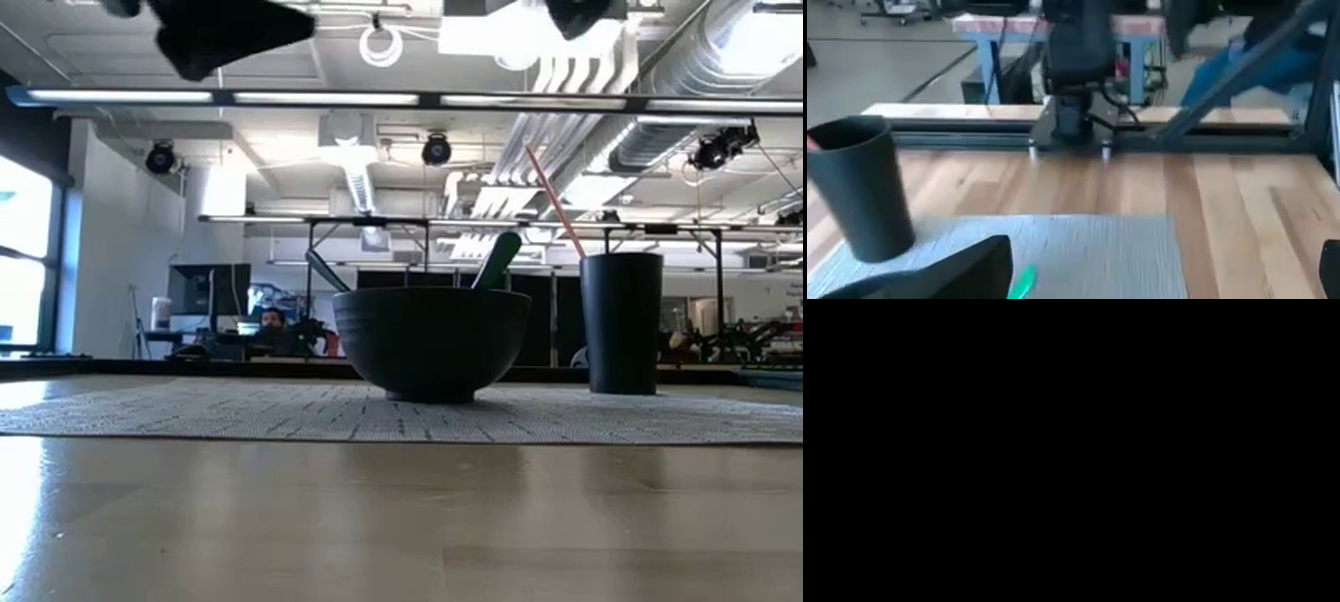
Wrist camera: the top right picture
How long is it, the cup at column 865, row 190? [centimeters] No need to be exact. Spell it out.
fourteen centimetres
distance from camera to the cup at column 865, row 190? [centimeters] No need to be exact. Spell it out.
thirty-nine centimetres
